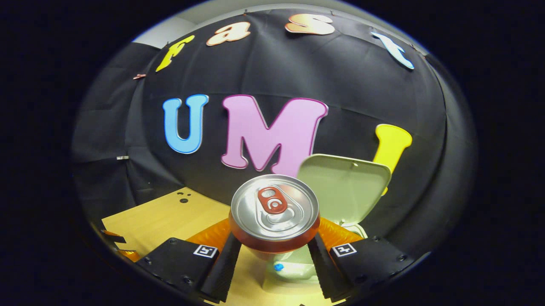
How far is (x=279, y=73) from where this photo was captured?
0.365m

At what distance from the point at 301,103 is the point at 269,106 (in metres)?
0.102

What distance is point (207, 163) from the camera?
0.581 m

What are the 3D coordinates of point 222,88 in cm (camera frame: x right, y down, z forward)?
(-18.7, -29.6, 43.1)

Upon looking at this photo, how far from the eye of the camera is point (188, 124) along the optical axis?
1.693ft

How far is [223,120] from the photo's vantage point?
1.550 feet

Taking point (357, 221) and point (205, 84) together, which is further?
point (205, 84)

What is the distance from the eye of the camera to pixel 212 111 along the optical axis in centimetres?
47.4

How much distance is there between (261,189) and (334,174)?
0.565 ft

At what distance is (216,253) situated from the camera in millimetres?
60

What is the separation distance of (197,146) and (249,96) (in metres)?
0.342

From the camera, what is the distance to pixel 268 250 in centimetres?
6.8

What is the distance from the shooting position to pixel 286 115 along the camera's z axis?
40.4cm

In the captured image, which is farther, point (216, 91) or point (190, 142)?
point (190, 142)

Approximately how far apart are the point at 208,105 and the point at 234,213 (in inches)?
20.91

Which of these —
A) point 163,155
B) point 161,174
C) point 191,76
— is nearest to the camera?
point 191,76

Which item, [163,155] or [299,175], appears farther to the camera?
[163,155]

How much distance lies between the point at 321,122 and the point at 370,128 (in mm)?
162

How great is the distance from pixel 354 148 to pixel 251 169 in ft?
1.232

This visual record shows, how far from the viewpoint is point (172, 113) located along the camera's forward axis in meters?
0.501

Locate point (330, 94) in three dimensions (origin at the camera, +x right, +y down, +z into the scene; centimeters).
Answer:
(17.2, -21.3, 34.4)

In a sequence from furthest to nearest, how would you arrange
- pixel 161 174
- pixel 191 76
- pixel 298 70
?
pixel 161 174 → pixel 191 76 → pixel 298 70

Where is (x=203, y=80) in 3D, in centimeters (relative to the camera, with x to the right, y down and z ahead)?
(-28.9, -36.9, 43.2)
